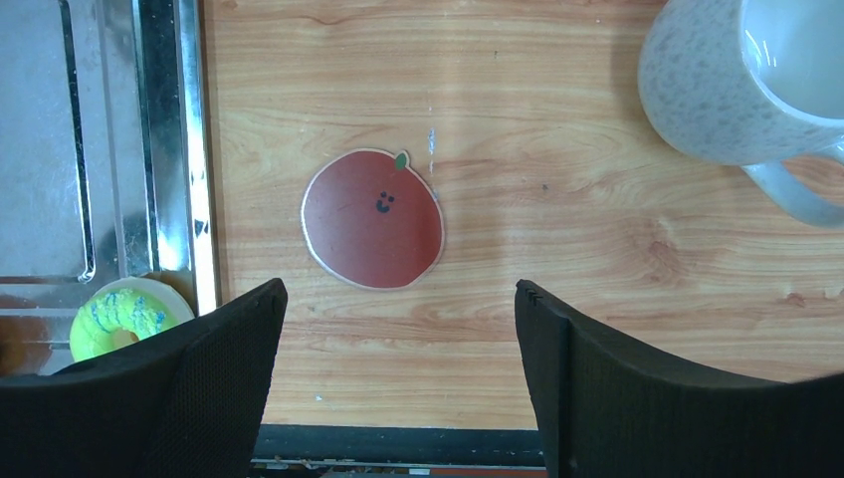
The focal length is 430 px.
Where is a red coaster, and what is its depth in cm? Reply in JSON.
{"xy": [373, 220], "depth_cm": 25.8}
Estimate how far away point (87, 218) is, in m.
0.268
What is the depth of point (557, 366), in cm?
10.4
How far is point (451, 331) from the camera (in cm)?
26.4
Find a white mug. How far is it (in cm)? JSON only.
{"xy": [738, 81], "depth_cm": 16.2}
